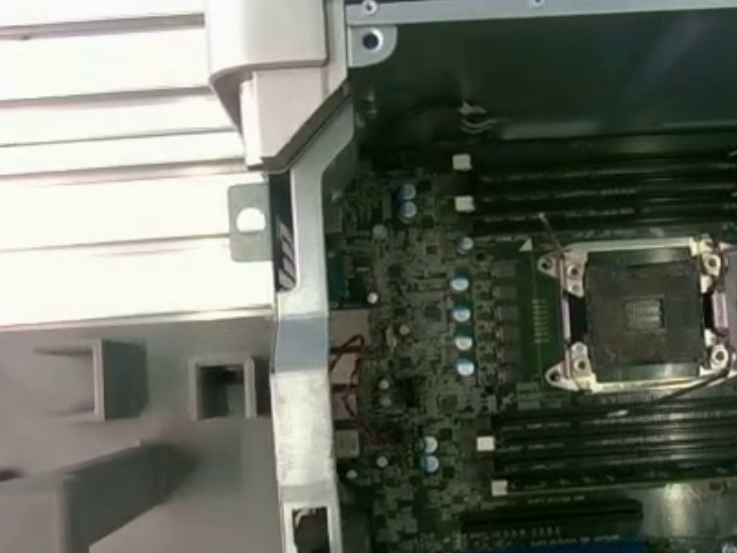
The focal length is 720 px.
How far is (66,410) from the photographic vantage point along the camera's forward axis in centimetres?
36.6

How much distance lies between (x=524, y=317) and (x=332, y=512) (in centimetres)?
18.5

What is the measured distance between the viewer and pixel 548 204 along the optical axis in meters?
0.362

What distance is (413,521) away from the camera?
345mm

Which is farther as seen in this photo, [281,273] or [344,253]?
[344,253]

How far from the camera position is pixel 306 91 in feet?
0.716

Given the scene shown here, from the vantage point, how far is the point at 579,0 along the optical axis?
0.219m

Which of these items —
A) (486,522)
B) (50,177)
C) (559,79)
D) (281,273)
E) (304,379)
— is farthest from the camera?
(50,177)

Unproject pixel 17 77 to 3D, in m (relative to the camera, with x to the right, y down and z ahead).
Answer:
(-0.186, -0.105, 0.396)

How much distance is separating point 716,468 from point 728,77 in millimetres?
184

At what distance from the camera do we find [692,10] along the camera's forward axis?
0.720 feet

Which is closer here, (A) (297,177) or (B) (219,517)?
(A) (297,177)

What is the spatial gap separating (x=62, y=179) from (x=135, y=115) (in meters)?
0.051

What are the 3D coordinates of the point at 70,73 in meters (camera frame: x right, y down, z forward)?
(-0.158, -0.107, 0.396)

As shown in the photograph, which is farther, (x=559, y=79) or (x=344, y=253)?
(x=344, y=253)

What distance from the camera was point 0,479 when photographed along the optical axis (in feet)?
1.187

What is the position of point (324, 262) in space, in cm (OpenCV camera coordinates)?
(-1.3, -0.4, 22.5)

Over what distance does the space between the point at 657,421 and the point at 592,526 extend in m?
0.062

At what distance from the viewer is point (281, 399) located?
204 millimetres

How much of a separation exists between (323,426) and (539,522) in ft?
0.610

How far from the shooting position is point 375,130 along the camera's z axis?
33.4cm

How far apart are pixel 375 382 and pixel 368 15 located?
0.607 ft

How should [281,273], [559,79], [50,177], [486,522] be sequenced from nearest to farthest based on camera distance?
[281,273]
[559,79]
[486,522]
[50,177]
